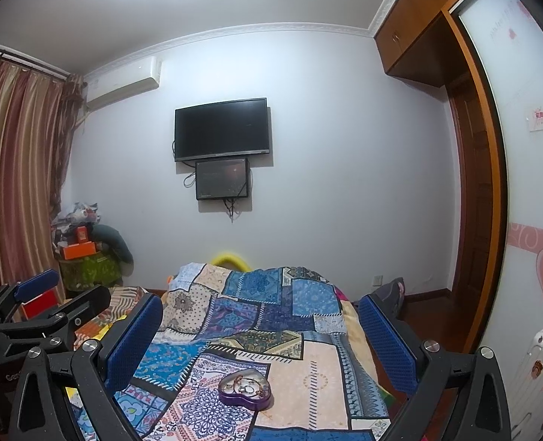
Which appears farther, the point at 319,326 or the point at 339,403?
the point at 319,326

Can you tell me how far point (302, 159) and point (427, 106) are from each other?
1377mm

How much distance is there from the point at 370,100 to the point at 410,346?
79.85 inches

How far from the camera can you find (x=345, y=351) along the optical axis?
53.3 cm

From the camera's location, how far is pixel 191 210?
68.89 inches

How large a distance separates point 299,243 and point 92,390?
1737 millimetres

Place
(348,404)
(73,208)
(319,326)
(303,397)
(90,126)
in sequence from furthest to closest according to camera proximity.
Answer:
(90,126) > (73,208) > (319,326) > (303,397) > (348,404)

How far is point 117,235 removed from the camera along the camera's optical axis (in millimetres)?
1616

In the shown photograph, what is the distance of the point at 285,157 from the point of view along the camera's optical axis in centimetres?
169.1

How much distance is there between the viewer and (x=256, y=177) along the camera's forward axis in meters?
1.711

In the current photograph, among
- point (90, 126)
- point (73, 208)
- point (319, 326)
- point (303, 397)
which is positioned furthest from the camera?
point (90, 126)

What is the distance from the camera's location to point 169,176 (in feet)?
5.675

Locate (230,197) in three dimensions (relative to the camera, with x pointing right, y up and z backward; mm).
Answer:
(-296, 171, -1670)

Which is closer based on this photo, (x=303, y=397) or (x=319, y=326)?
(x=303, y=397)

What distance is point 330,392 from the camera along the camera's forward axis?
14.35 inches

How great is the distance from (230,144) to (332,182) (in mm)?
801

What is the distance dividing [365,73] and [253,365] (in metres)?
2.157

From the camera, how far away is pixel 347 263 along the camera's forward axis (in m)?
1.762

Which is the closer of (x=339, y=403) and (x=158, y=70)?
(x=339, y=403)

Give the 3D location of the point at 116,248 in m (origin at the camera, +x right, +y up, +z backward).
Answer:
(-1.293, -0.224, -1.621)

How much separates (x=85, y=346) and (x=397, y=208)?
1.991 metres

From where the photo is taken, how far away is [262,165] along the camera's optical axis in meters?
1.701

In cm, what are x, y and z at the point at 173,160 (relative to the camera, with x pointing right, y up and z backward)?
(-78.3, 49.7, -171.7)
